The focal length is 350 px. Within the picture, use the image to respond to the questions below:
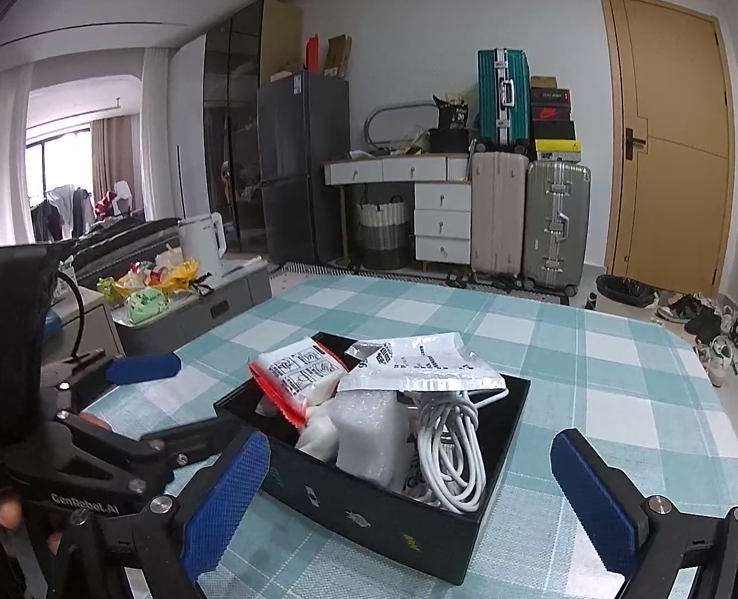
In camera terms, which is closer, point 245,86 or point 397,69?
point 397,69

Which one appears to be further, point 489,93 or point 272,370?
point 489,93

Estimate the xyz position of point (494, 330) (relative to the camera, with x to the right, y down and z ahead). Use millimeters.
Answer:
(166, 39, 434)

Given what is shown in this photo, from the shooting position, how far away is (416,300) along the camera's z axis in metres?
0.546

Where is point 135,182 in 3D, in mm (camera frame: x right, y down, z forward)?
(-2861, -1477, 3302)

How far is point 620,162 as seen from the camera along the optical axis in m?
1.634

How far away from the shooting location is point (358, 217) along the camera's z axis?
7.424 feet

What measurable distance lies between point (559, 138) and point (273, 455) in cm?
198.8

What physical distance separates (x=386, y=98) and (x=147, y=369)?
2542 mm

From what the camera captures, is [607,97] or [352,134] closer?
[607,97]

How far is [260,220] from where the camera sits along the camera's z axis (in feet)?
8.978

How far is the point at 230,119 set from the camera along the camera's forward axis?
2495 mm

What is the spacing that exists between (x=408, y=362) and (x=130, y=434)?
310 mm

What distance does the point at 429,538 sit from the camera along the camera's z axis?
0.434ft

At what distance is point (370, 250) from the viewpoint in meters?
2.237

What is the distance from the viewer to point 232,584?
5.65 inches

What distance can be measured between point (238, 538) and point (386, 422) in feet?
0.492
